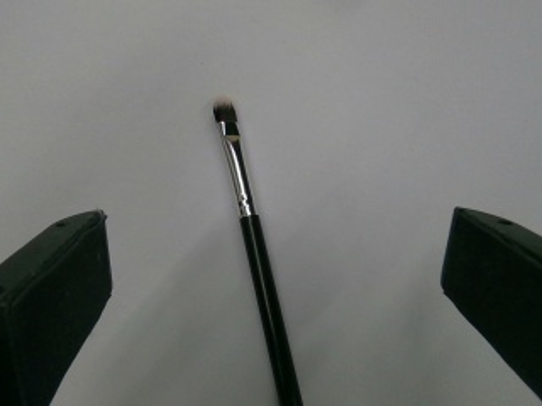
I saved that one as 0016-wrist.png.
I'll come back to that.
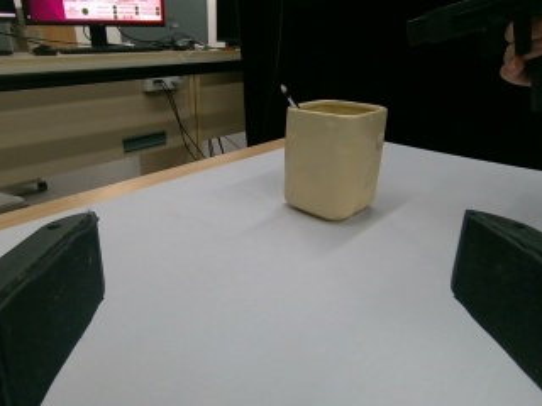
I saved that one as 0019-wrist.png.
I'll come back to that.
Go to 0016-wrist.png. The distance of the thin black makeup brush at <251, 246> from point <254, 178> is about 0.03m.
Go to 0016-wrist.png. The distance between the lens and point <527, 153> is 0.15m.
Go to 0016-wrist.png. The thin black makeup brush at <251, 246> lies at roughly 0.13m from the camera.
